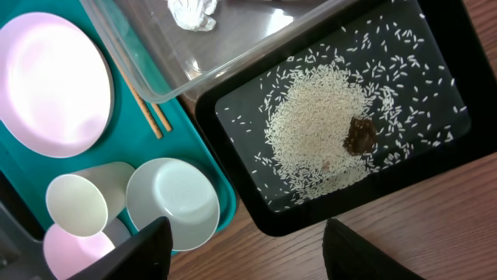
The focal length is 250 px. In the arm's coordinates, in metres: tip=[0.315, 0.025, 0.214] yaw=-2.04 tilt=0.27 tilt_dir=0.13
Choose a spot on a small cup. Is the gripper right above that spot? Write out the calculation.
Small cup: at (87, 191)
Going straight down, the gripper lands at: (274, 131)
Offset right in the picture ~ -0.201 m
Offset up in the picture ~ -0.063 m
Picture right, in the arm's axes = (cos(yaw), sin(yaw)) = (cos(-2.04), sin(-2.04)) = (-0.452, -0.892)
Picture up, in the arm's axes = (-sin(yaw), cos(yaw)) = (0.892, -0.452)
Move = offset right * picture right + offset up * picture up = -0.201 * (-0.452, -0.892) + (-0.063) * (0.892, -0.452) = (0.035, 0.208) m
Target = tip + move = (0.315, 0.025) + (0.035, 0.208) = (0.350, 0.233) m
Distance to move = sqrt(0.035**2 + 0.208**2) = 0.211 m
Lined up (within 0.02 m)? 0.211 >= 0.02, so no
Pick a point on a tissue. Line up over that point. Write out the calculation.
Tissue: at (203, 22)
Going straight down, the gripper lands at: (274, 131)
Offset right in the picture ~ -0.080 m
Offset up in the picture ~ 0.121 m
Picture right, in the arm's axes = (cos(yaw), sin(yaw)) = (cos(-2.04), sin(-2.04)) = (-0.452, -0.892)
Picture up, in the arm's axes = (-sin(yaw), cos(yaw)) = (0.892, -0.452)
Move = offset right * picture right + offset up * picture up = -0.080 * (-0.452, -0.892) + 0.121 * (0.892, -0.452) = (0.144, 0.017) m
Target = tip + move = (0.315, 0.025) + (0.144, 0.017) = (0.459, 0.042) m
Distance to move = sqrt(0.144**2 + 0.017**2) = 0.145 m
Lined up to begin with (within 0.02 m)? 0.145 >= 0.02, so no
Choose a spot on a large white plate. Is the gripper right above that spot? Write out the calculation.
Large white plate: at (56, 78)
Going straight down, the gripper lands at: (274, 131)
Offset right in the picture ~ -0.302 m
Offset up in the picture ~ 0.062 m
Picture right, in the arm's axes = (cos(yaw), sin(yaw)) = (cos(-2.04), sin(-2.04)) = (-0.452, -0.892)
Picture up, in the arm's axes = (-sin(yaw), cos(yaw)) = (0.892, -0.452)
Move = offset right * picture right + offset up * picture up = -0.302 * (-0.452, -0.892) + 0.062 * (0.892, -0.452) = (0.192, 0.241) m
Target = tip + move = (0.315, 0.025) + (0.192, 0.241) = (0.507, 0.266) m
Distance to move = sqrt(0.192**2 + 0.241**2) = 0.308 m
Lined up (within 0.02 m)? 0.308 >= 0.02, so no
